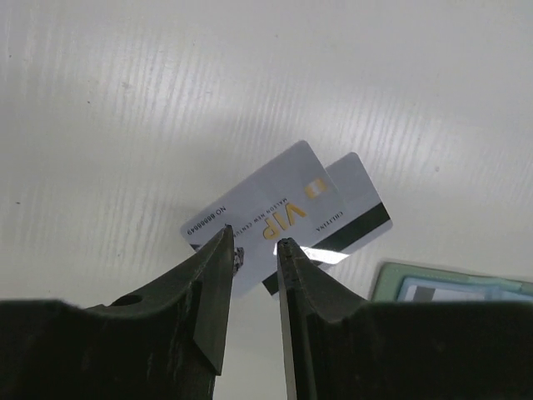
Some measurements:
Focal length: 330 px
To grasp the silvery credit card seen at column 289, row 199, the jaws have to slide right.
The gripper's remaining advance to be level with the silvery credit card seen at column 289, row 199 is 1.5 inches.
